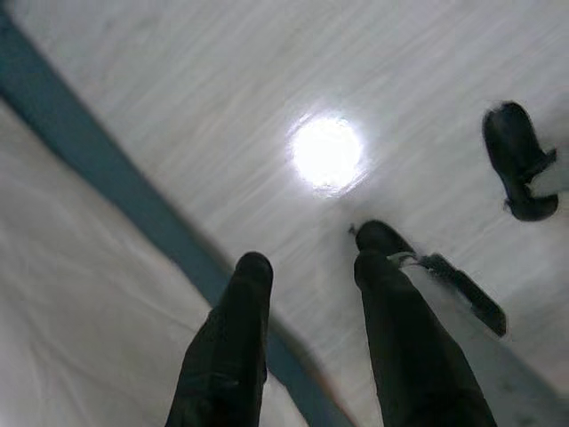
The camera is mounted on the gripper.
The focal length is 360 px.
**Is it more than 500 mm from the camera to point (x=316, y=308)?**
yes

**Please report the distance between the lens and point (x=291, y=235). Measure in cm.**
Its depth is about 64.5 cm.

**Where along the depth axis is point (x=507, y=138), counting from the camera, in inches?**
Depth: 22.1 in.

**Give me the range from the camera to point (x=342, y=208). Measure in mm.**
Roughly 633 mm from the viewpoint.

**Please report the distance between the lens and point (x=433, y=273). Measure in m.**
Around 0.302 m.

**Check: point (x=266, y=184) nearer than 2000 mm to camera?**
yes

